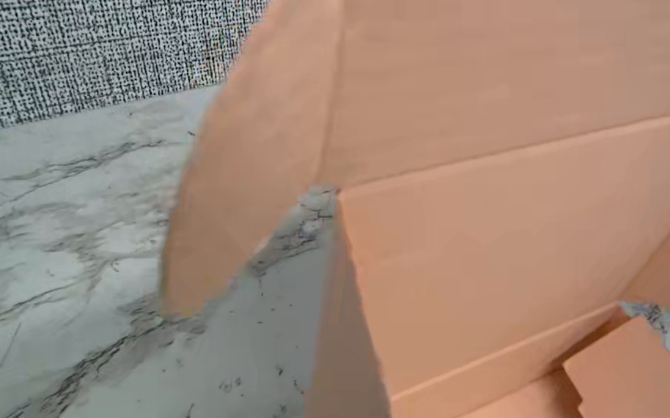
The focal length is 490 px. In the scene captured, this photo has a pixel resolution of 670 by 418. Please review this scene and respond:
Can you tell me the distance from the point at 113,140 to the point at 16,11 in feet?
0.385

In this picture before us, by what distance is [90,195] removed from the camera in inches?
13.27

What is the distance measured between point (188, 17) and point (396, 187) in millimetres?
428

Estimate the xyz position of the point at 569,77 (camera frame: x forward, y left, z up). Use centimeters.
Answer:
(9.0, -4.5, 2.3)

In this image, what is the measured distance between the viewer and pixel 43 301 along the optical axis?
0.271 meters

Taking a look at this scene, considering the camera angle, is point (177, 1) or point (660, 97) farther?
point (177, 1)

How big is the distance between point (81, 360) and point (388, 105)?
0.736 feet

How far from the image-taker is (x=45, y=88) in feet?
1.411

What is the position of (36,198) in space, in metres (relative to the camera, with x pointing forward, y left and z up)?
(0.333, 0.185, 0.006)

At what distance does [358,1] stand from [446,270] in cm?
7.4

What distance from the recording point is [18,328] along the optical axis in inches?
10.16

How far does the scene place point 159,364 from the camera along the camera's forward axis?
245 mm

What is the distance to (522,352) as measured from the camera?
7.19 inches

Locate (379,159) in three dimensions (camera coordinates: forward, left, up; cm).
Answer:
(8.9, -0.9, 0.8)

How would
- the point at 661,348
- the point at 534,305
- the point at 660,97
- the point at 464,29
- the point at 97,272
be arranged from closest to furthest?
the point at 464,29
the point at 660,97
the point at 534,305
the point at 661,348
the point at 97,272

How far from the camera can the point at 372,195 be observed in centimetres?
9.5

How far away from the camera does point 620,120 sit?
0.108 m

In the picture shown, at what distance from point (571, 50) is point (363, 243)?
52 mm

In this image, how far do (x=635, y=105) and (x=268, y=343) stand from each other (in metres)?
0.201

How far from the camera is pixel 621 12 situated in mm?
82

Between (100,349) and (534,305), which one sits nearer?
(534,305)

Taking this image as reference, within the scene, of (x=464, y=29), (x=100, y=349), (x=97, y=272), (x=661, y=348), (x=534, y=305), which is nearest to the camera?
(x=464, y=29)

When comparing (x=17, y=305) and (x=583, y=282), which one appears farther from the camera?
(x=17, y=305)
